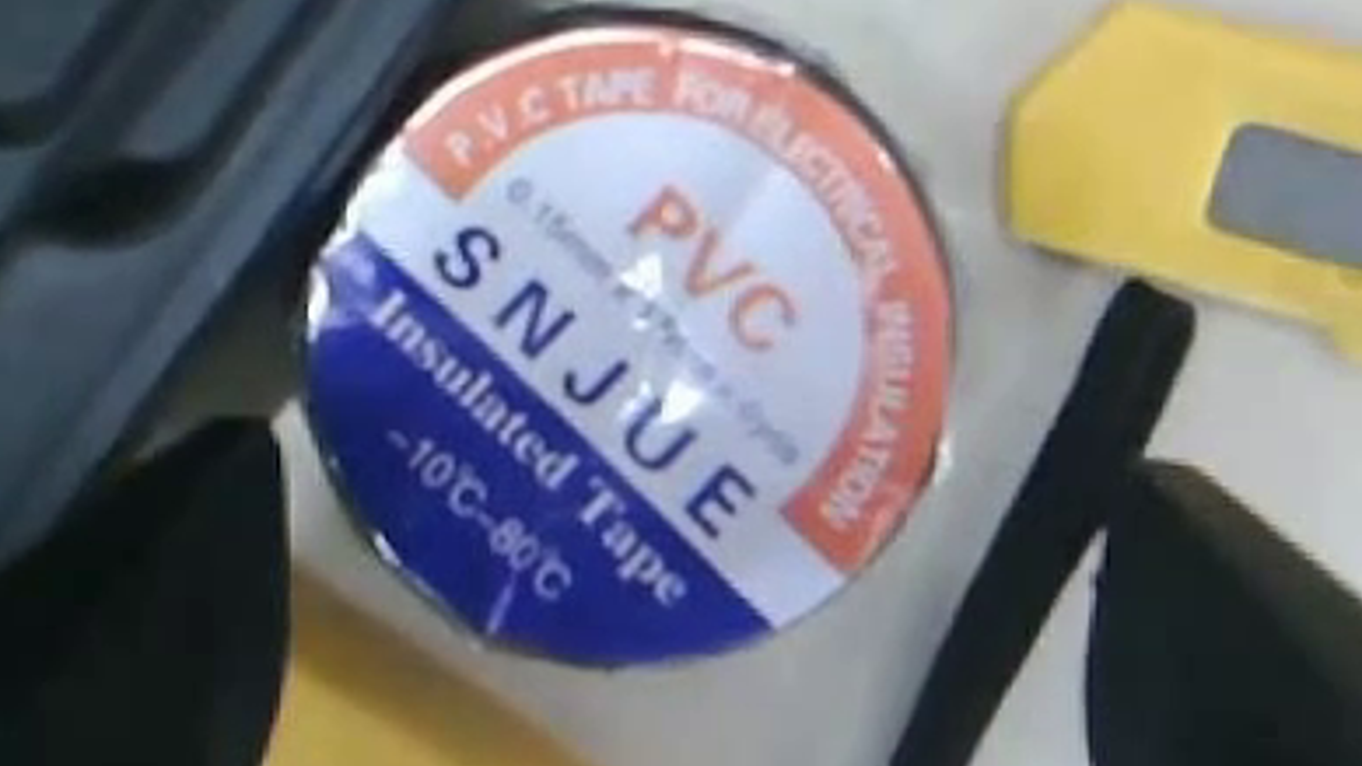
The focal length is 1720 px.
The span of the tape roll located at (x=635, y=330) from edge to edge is 5.0cm.
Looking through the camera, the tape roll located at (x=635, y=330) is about 13.2cm away.
